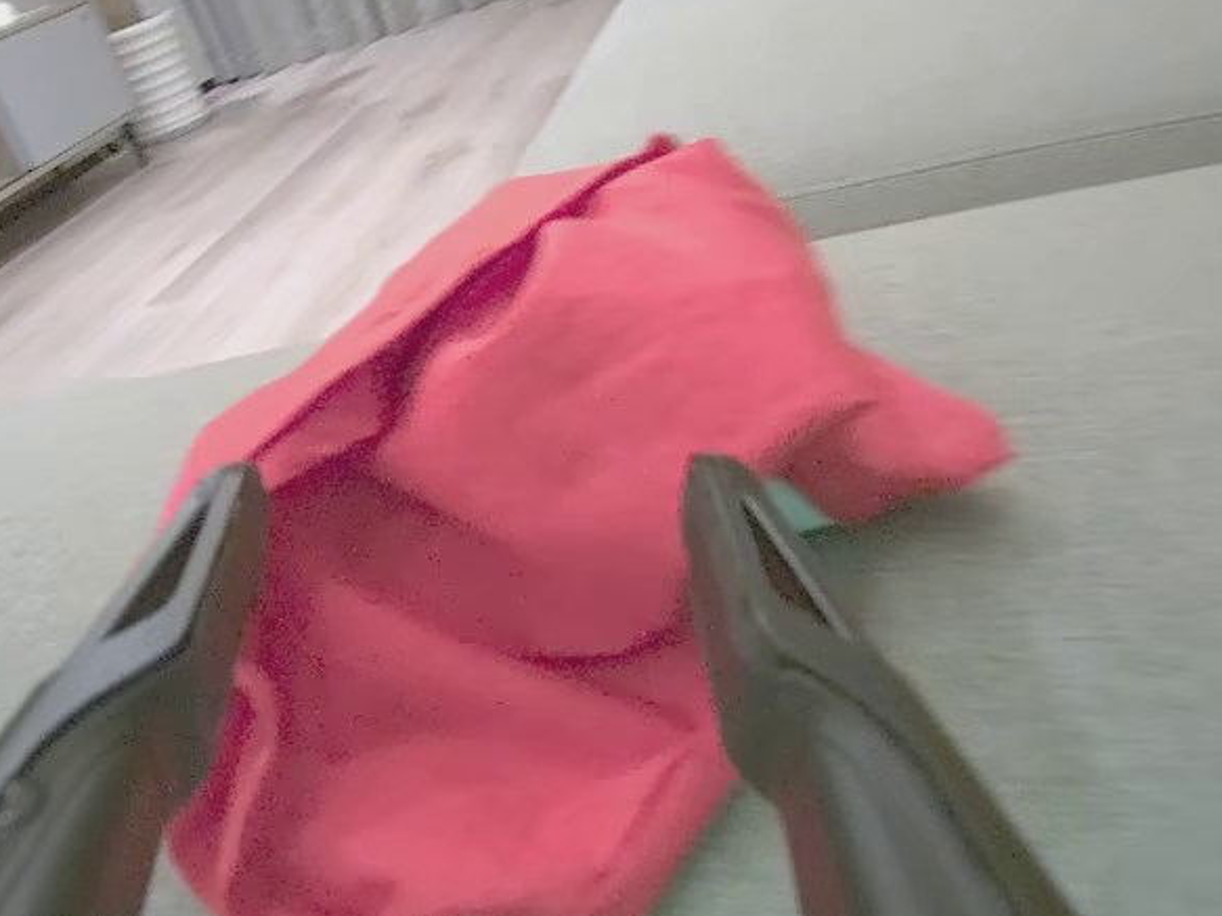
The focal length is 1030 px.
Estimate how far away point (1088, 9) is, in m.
0.562
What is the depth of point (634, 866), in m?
0.176
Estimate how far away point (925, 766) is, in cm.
7.3
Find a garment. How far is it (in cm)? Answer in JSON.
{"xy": [472, 770], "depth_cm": 19.7}
